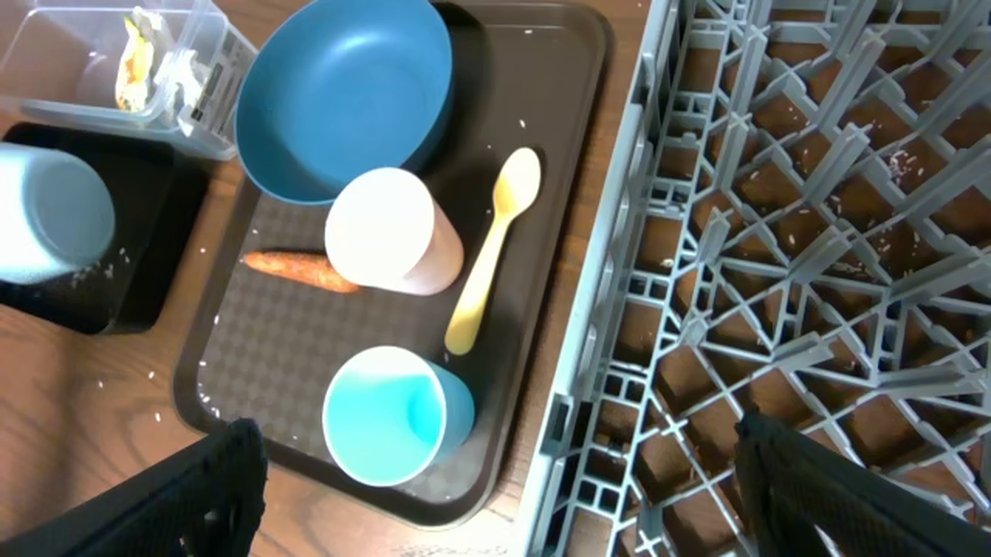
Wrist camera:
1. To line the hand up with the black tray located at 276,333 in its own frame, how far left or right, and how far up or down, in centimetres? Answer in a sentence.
To center the black tray located at 276,333 on the tool axis, the gripper moves 18.1 centimetres to the left and 14.7 centimetres down.
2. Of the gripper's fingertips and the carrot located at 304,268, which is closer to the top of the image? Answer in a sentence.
The carrot located at 304,268 is nearer the top of the image than the gripper's fingertips.
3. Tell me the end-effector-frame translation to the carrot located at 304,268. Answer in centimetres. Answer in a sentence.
Using the gripper's own axes, the move from the fingertips to the carrot located at 304,268 is 15.0 centimetres to the left, 8.9 centimetres down and 29.2 centimetres forward.
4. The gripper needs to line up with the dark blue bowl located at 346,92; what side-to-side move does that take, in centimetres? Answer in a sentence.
The side-to-side move that centers the gripper on the dark blue bowl located at 346,92 is 13.6 centimetres to the left.
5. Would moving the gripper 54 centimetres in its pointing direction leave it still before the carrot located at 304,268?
no
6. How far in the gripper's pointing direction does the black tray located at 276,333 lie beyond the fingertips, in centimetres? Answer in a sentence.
The forward offset of the black tray located at 276,333 from the gripper's fingertips along the tool axis is 28.8 centimetres.
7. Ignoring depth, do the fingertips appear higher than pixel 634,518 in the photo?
Yes.
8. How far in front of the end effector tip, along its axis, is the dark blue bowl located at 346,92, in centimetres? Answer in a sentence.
For the fingertips to be even with the dark blue bowl located at 346,92, the arm must advance 41.5 centimetres.
